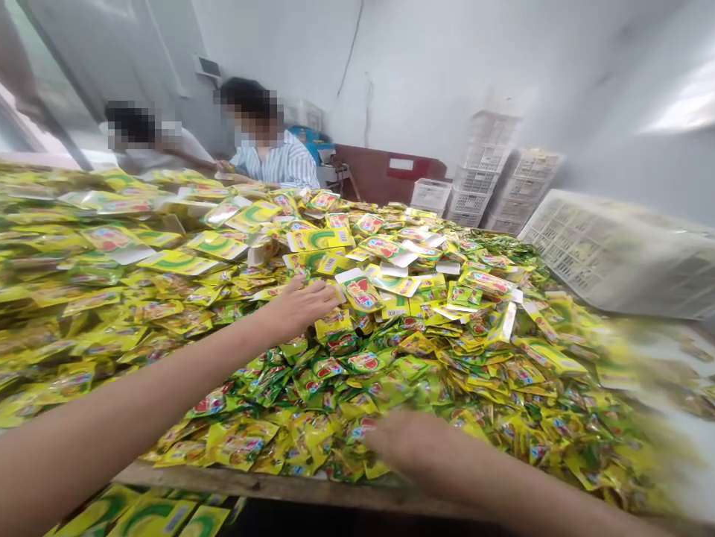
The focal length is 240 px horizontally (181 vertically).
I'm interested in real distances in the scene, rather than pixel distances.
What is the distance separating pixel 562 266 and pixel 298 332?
867 millimetres

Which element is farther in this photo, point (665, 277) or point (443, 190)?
point (443, 190)

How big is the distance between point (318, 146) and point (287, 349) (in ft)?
11.159

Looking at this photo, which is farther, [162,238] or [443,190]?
[443,190]

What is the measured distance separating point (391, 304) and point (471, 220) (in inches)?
104.93

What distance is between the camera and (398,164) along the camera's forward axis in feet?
9.906

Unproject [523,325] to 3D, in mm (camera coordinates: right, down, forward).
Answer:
(319, 149, 396)

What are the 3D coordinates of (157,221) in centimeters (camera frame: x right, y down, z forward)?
(-48.3, -16.2, 73.9)

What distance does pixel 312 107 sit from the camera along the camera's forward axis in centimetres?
268.3

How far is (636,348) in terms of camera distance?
46.1 cm

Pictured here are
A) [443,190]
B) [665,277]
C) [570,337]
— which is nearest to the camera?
[570,337]

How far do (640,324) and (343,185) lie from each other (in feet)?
12.385

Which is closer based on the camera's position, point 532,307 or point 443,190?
point 532,307

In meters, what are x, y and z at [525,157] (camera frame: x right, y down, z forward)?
(1.693, -1.509, 2.003)

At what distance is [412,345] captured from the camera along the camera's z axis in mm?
407

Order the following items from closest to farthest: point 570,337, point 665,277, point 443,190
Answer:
1. point 570,337
2. point 665,277
3. point 443,190

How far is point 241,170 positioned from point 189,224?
1003mm

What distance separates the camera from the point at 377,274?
50.2 centimetres

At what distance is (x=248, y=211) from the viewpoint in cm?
65.6

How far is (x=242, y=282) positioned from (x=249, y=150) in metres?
1.228

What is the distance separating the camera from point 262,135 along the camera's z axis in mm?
1095

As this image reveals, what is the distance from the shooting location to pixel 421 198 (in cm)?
268.4

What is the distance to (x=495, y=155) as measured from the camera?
207.2 centimetres
